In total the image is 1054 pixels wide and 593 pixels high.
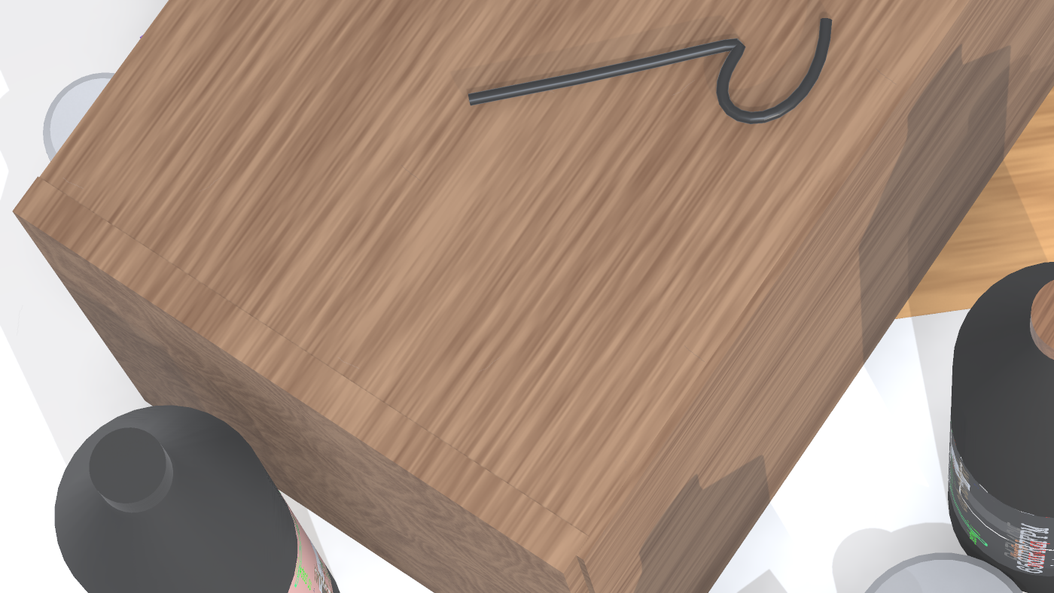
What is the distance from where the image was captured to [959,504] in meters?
1.836

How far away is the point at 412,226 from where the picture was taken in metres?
1.651

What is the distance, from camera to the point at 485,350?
163.5cm

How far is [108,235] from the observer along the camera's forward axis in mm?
1661

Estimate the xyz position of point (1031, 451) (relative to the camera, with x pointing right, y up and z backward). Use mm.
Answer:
(199, -61, -1666)

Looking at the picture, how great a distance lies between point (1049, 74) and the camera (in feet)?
6.330

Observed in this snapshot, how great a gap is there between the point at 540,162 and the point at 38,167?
1.353ft

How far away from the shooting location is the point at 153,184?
5.463 feet

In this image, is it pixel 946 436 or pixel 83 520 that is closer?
pixel 83 520

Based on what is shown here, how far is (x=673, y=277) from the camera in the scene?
1636 mm

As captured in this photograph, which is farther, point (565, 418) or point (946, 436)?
point (946, 436)

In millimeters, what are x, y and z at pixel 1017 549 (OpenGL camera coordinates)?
(211, -109, -1818)

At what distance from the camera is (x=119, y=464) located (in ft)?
5.331

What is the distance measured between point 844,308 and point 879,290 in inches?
2.25

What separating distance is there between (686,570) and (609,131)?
252 millimetres

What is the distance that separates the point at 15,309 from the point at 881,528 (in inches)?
16.38
